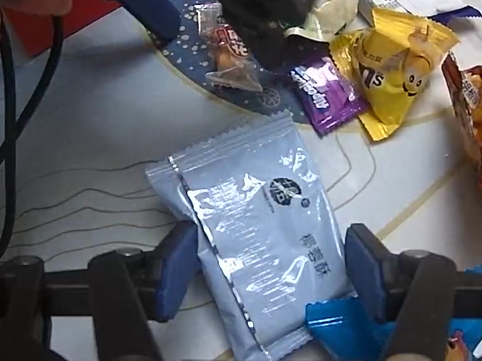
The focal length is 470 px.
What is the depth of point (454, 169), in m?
0.20
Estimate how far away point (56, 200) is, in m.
0.20
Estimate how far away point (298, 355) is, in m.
0.15
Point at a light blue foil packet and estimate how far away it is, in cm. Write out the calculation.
Pixel: (250, 188)
Edge pixels: (202, 268), (330, 207)
Span in the image = √((330 - 202)² + (268 - 207)²) = 142 px
Physical span ≈ 4.7 cm
Depth = focal length · physical span / span in the image = 470 · 4.7 / 142 = 15.6 cm
